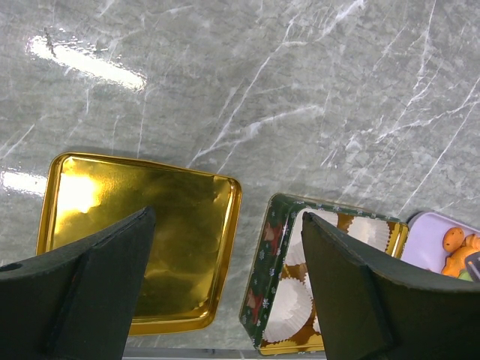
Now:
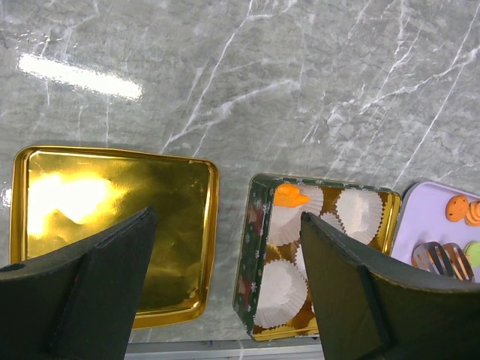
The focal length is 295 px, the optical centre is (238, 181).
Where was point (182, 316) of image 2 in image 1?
[191, 324]
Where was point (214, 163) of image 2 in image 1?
[237, 180]
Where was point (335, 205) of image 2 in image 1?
[347, 229]
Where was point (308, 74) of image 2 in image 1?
[333, 101]
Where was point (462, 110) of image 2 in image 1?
[469, 146]
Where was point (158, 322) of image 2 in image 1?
[168, 330]
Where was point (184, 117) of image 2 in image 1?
[213, 133]
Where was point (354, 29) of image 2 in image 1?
[379, 62]
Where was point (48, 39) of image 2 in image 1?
[94, 48]
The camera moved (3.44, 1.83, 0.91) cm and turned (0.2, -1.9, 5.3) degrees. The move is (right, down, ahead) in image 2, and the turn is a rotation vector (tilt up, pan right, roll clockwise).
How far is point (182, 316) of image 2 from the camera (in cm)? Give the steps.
Match in image 1: (191, 324)
Lens distortion: small
Corrected for the turn = (191, 324) rotated by (-0.2, 1.9, -5.3) degrees = (214, 328)
Parallax in x = 214 - 182 = 32 px
Pixels from centre = 214 - 238 = -24 px
Depth = (focal length * move right - pixels from centre * move ahead) / parallax = (295 * 3.44 - (-24) * 0.91) / 32 = (1014.8 - (-21.84)) / 32 = 1036.64 / 32 = 32.4 cm
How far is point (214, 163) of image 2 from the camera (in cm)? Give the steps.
Match in image 1: (237, 180)
Lens distortion: small
Corrected for the turn = (237, 180) rotated by (-0.2, 1.9, -5.3) degrees = (247, 181)
Parallax in x = 247 - 214 = 33 px
Pixels from centre = 247 - 238 = 9 px
Depth = (focal length * move right - pixels from centre * move ahead) / parallax = (295 * 3.44 - 9 * 0.91) / 33 = (1014.8 - 8.19) / 33 = 1006.61 / 33 = 30.5 cm
